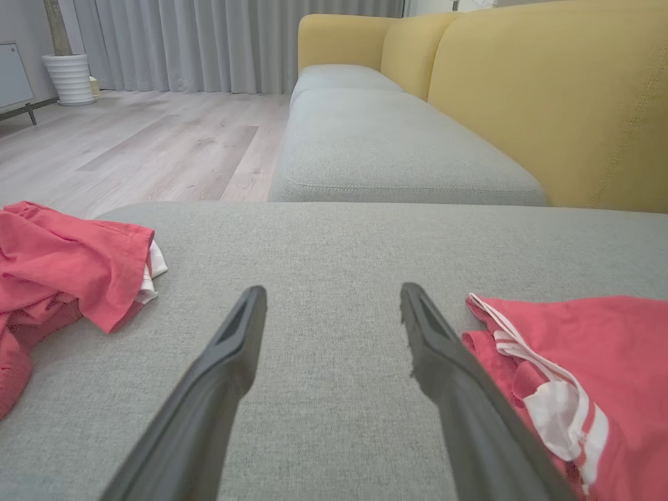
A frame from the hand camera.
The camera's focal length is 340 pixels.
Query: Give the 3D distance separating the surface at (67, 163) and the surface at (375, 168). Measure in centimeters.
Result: 170.1 centimeters
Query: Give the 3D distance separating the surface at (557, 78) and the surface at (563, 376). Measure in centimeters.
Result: 78.3 centimeters
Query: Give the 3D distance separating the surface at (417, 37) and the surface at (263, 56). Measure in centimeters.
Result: 221.4 centimeters
